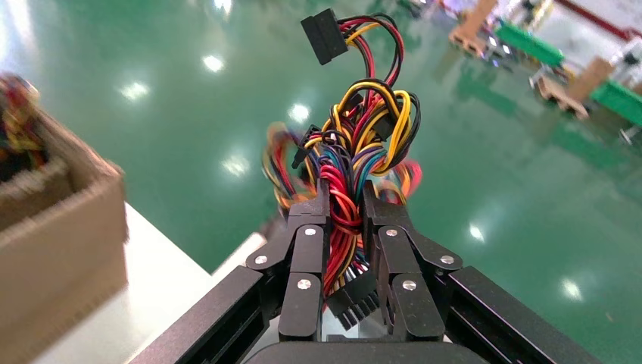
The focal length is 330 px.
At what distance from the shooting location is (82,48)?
76.93 inches

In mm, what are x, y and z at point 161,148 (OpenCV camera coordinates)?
(-818, -189, 1665)

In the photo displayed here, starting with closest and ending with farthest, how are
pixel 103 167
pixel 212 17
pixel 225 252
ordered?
pixel 103 167 → pixel 225 252 → pixel 212 17

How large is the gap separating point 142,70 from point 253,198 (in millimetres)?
1142

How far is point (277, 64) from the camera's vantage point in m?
2.69

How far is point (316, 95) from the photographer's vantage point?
8.482ft

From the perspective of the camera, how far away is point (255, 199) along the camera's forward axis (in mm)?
1661

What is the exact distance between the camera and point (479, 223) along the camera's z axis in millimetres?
2230

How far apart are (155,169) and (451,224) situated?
1.74m

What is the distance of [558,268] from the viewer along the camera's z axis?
2.23 meters

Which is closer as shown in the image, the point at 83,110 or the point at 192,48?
the point at 83,110

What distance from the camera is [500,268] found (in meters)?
1.99

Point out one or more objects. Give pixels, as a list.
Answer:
- wires (356, 144)

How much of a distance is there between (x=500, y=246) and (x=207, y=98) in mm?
2113

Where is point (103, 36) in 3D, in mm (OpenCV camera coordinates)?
(-1410, -958, 2096)

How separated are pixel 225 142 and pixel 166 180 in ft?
1.40

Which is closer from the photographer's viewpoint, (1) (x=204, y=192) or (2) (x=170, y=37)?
(1) (x=204, y=192)

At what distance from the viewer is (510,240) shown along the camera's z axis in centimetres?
223.4
